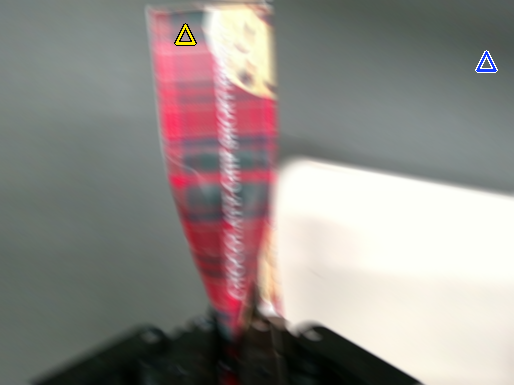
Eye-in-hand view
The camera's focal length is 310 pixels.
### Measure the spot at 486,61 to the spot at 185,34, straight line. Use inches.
approximately 14.7 inches

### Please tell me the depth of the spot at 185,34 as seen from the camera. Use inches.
approximately 4.3 inches

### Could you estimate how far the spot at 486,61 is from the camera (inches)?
approximately 13.5 inches

